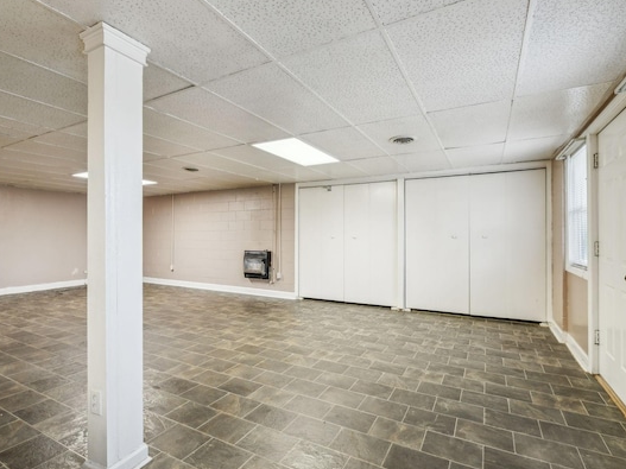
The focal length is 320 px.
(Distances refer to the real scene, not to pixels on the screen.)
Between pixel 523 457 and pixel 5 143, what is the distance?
5.92 metres

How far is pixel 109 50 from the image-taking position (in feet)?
5.59

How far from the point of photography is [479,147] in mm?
4125

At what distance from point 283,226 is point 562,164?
4.92m

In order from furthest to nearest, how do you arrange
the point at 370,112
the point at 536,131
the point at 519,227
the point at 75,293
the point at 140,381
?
the point at 75,293 → the point at 519,227 → the point at 536,131 → the point at 370,112 → the point at 140,381

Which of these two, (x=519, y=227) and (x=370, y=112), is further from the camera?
(x=519, y=227)

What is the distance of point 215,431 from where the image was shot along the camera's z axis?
2157mm

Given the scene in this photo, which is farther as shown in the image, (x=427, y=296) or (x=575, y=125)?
(x=427, y=296)

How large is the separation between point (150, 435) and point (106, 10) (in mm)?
2488

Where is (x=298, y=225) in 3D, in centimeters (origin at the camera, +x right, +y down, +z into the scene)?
(-30, -20, 686)

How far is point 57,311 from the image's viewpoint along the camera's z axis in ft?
18.4

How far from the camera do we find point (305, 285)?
679 cm

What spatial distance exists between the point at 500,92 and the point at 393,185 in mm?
3412

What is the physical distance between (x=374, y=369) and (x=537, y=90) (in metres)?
2.79

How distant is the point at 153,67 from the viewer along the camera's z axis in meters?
2.13

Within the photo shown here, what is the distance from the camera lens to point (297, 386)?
2820mm

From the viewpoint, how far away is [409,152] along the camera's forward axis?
4.35 metres

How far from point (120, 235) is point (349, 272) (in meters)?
5.02

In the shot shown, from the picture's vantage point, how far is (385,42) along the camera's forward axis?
6.09 ft

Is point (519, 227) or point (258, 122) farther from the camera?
point (519, 227)

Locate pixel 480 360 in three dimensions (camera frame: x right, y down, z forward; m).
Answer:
(1.80, 1.35, 3.43)

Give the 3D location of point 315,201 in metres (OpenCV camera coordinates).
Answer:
(0.05, -0.69, 6.68)

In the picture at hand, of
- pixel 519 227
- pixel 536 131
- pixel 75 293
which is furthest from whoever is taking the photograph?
pixel 75 293
